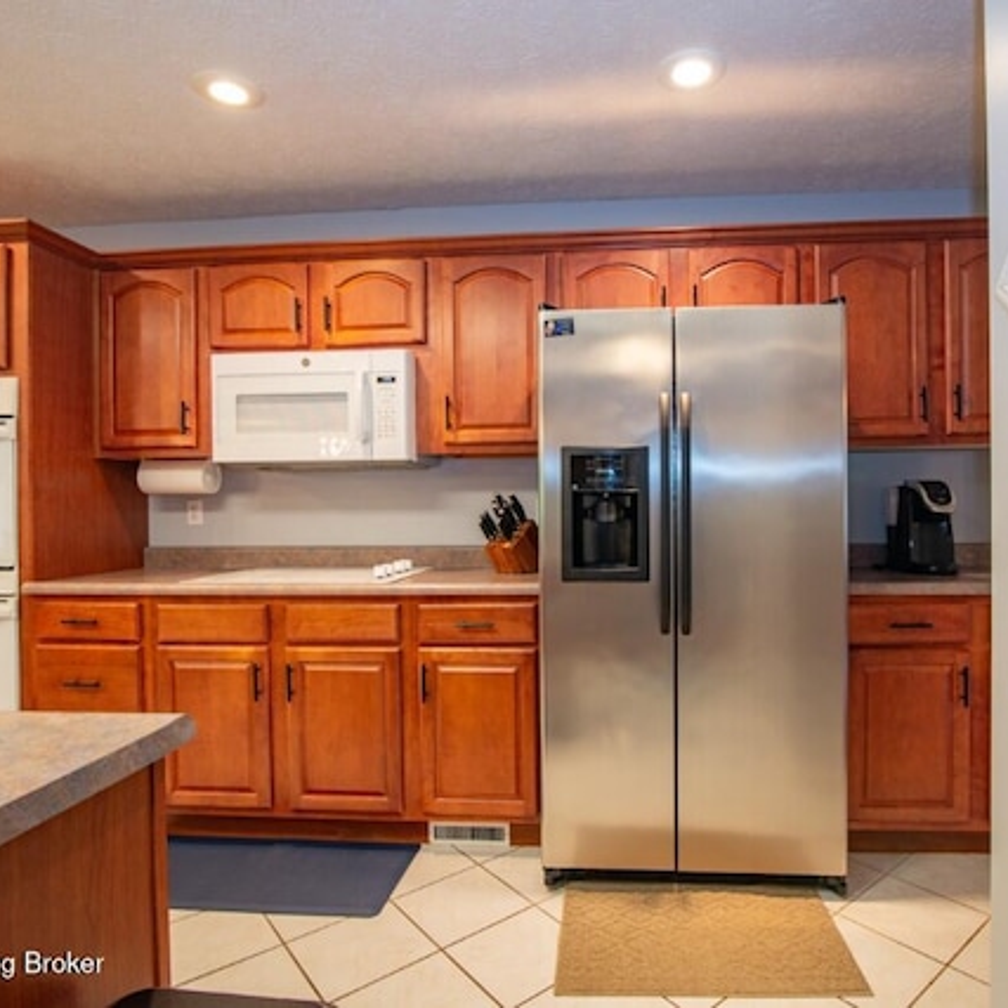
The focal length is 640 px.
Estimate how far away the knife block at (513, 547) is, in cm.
256.6
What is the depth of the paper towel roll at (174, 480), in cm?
271.7
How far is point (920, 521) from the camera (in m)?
2.39
